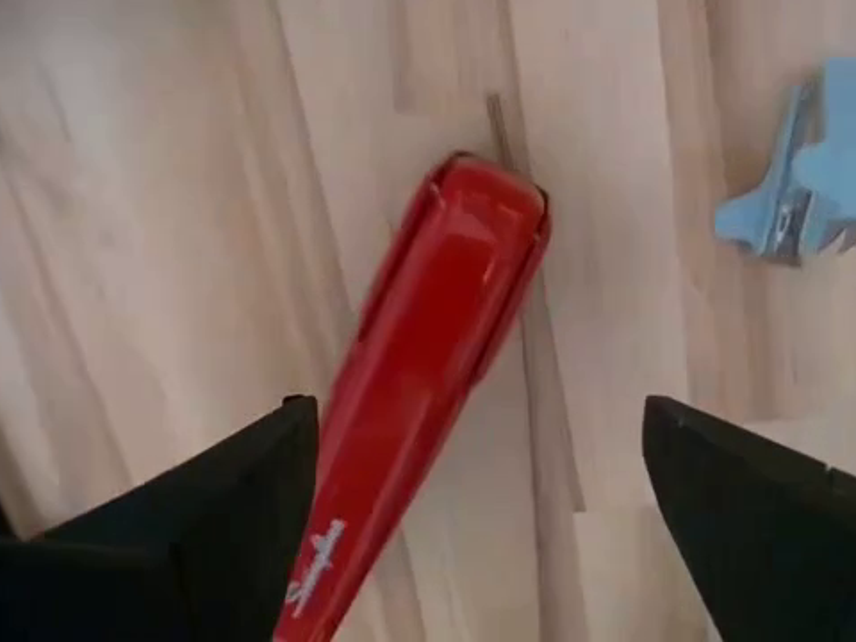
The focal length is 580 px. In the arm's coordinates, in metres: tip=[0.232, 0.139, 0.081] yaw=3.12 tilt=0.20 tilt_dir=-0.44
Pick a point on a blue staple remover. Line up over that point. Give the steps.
Blue staple remover: pixel (831, 170)
Where the gripper would land: (508, 338)
Offset right in the image: about 0.095 m
Offset up in the image: about 0.048 m
Image right, in the arm's axes = (cos(yaw), sin(yaw)) = (cos(3.12), sin(3.12)) = (-1.000, 0.022)
Image up, in the arm's axes = (-sin(yaw), cos(yaw)) = (-0.022, -1.000)
Move = offset right * image right + offset up * image up = 0.095 * (-1.000, 0.022) + 0.048 * (-0.022, -1.000) = (-0.096, -0.046) m
New position = tip + move = (0.232, 0.139) + (-0.096, -0.046) = (0.136, 0.093) m
Length of the move = sqrt((-0.096)^2 + (-0.046)^2) = 0.106 m
Lined up before the move (within 0.02 m)? 0.106 >= 0.02, so no
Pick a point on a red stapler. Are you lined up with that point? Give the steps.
Red stapler: pixel (416, 364)
Where the gripper would land: (508, 338)
Offset right in the image: about -0.025 m
Offset up in the image: about -0.006 m
Image right, in the arm's axes = (cos(yaw), sin(yaw)) = (cos(3.12), sin(3.12)) = (-1.000, 0.022)
Image up, in the arm's axes = (-sin(yaw), cos(yaw)) = (-0.022, -1.000)
Move = offset right * image right + offset up * image up = -0.025 * (-1.000, 0.022) + (-0.006) * (-0.022, -1.000) = (0.025, 0.005) m
New position = tip + move = (0.232, 0.139) + (0.025, 0.005) = (0.257, 0.144) m
Length of the move = sqrt(0.025^2 + 0.005^2) = 0.025 m
Lined up (within 0.02 m)? 0.025 >= 0.02, so no
